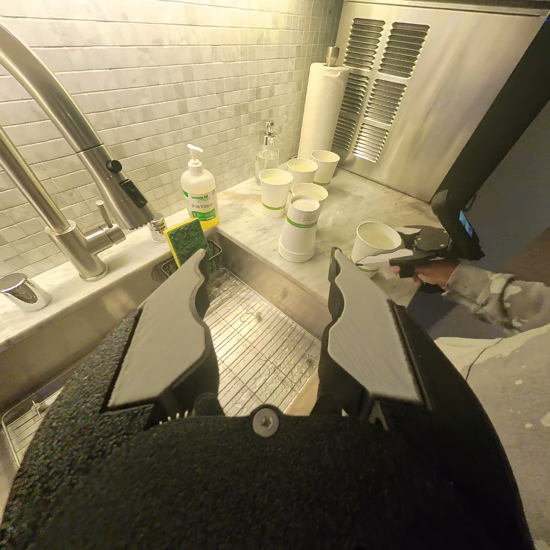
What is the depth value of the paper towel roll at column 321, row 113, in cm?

71.4 cm

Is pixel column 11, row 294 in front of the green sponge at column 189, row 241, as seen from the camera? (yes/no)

yes

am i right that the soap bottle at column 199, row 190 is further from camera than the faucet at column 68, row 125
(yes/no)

yes

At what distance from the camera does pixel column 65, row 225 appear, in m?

0.399 m

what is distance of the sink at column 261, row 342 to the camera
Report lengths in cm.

60.1 cm

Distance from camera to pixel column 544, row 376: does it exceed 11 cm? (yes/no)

yes

